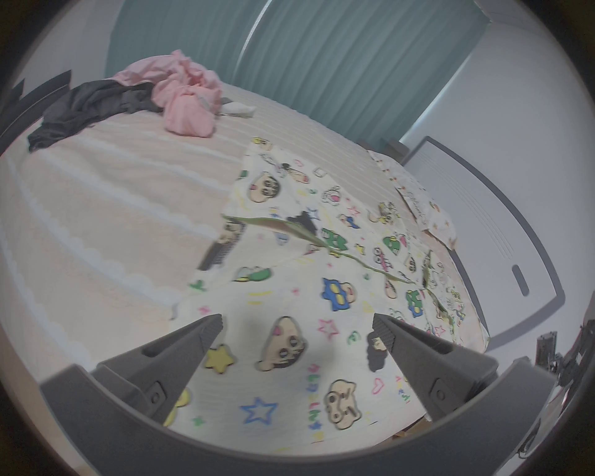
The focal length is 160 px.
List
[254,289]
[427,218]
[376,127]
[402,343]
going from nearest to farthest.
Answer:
[402,343] < [254,289] < [427,218] < [376,127]

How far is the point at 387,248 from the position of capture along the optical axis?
0.950 ft

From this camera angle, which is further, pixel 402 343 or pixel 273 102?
pixel 273 102

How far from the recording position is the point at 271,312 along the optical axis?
4.82 inches

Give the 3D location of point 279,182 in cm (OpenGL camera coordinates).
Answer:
(-2.4, 8.0, -22.1)

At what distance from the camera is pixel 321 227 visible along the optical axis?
244 mm

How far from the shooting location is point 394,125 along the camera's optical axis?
4.041ft

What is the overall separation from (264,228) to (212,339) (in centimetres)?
12.3

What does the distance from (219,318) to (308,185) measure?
0.266 m

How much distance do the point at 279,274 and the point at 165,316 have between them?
10.2 cm

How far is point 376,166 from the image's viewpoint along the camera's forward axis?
83.5cm

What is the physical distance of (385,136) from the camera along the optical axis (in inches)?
52.80

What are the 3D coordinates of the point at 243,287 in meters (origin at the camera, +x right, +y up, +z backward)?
(-0.043, -0.040, -0.125)

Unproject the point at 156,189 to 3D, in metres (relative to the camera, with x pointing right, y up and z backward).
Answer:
(-0.165, 0.058, -0.148)

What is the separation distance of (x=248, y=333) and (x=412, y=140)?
1809 millimetres

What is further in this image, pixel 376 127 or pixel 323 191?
pixel 376 127

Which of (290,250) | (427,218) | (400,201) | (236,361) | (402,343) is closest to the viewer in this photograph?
(402,343)

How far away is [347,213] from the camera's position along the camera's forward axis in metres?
0.304

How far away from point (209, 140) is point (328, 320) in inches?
13.75

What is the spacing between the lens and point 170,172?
6.75 inches

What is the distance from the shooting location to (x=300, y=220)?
0.693 feet

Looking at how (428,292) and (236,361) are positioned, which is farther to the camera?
(428,292)

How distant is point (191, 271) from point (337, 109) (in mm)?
1615
